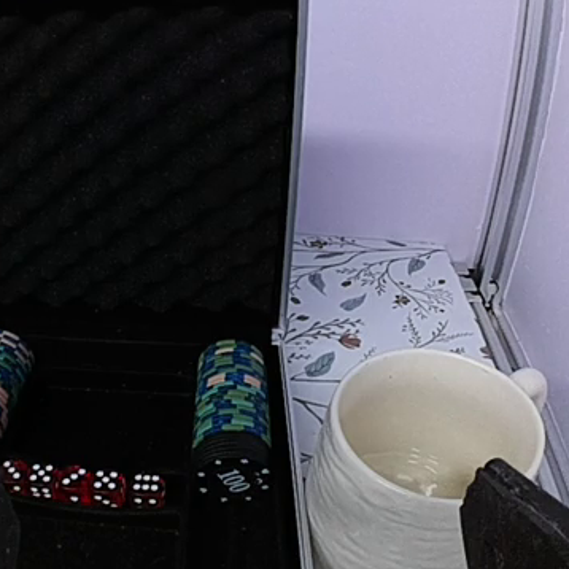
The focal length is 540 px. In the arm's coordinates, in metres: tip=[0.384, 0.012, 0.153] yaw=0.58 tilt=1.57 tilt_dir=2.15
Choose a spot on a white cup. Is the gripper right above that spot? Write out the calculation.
White cup: pixel (415, 418)
Going straight down, the gripper lands: below the image
Error right in the image ≈ 0.085 m
Error up in the image ≈ 0.110 m
Image right, in the arm's axes = (cos(yaw), sin(yaw)) = (cos(0.58), sin(0.58)) = (0.836, 0.548)
Image up, in the arm's axes = (-sin(yaw), cos(yaw)) = (-0.548, 0.836)
Move = error right · image right + error up · image up = 0.085 · (0.836, 0.548) + 0.110 · (-0.548, 0.836) = (0.011, 0.139) m
Target = tip + move = (0.384, 0.012) + (0.011, 0.139) = (0.395, 0.151) m
Distance to move = √(0.011² + 0.139²) = 0.139 m
Lined up (within 0.02 m)? 0.139 ≥ 0.02, so no
